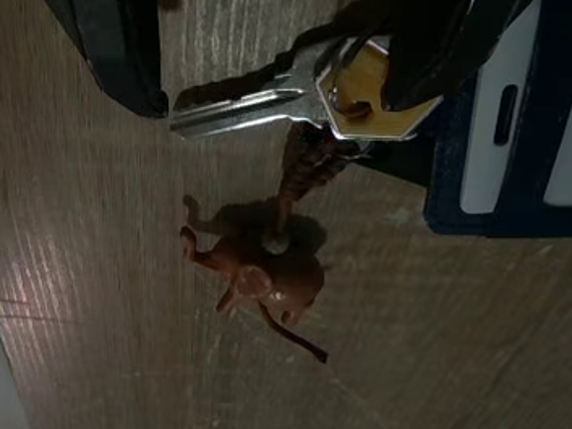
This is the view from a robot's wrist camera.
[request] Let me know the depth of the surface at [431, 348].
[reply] 0.21 m
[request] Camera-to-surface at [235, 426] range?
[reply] 0.26 m
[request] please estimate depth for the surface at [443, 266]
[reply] 0.18 m
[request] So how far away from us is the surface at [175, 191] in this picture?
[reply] 0.16 m
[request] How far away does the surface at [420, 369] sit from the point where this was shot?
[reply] 0.22 m
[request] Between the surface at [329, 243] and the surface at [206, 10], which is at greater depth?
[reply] the surface at [329, 243]
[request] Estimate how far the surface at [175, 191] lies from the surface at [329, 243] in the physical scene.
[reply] 0.04 m
